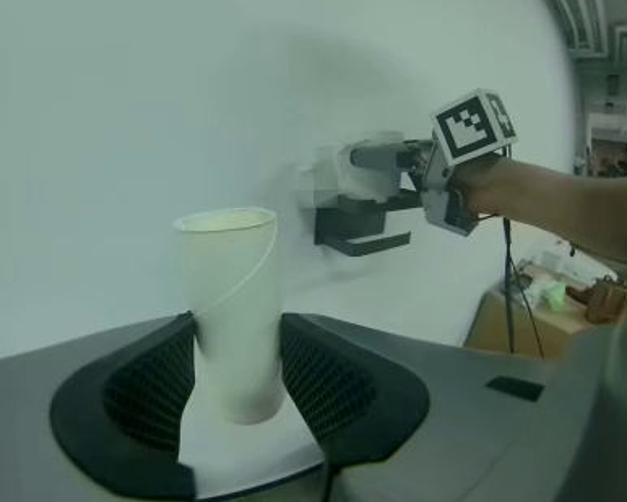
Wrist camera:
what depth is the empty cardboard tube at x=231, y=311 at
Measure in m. Roughly 0.092 m.
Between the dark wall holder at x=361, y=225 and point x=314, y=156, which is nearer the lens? Point x=314, y=156.
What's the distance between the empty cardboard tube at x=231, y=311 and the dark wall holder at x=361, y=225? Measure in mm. Roughly 406 mm.
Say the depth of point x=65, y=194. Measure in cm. Roughly 20.6 cm.
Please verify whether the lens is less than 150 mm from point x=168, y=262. No.
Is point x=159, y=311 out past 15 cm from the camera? Yes.
